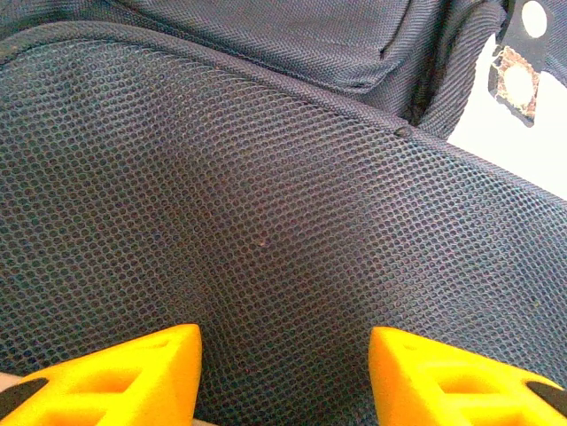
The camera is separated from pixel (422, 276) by 0.106m.
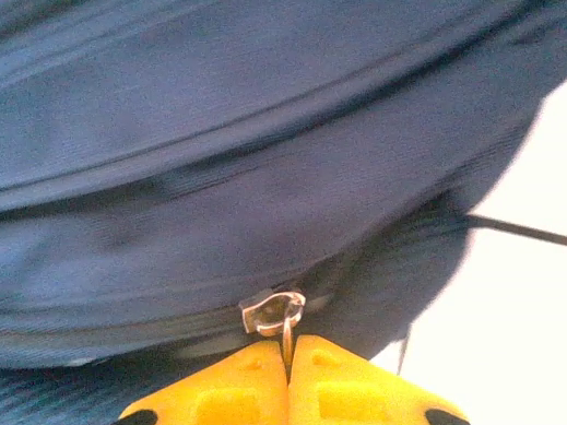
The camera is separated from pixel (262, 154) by 0.136m.
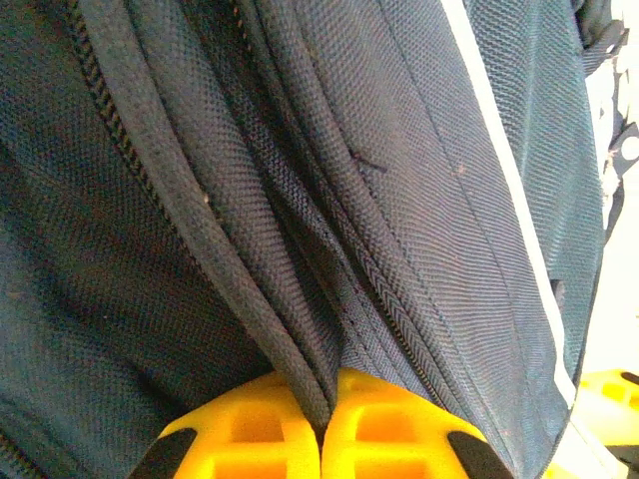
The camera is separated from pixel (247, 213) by 0.063m.
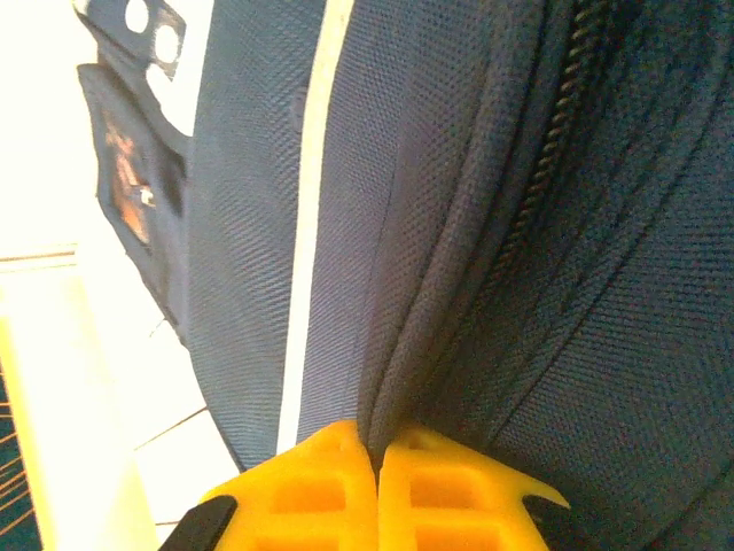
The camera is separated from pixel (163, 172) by 0.235m.
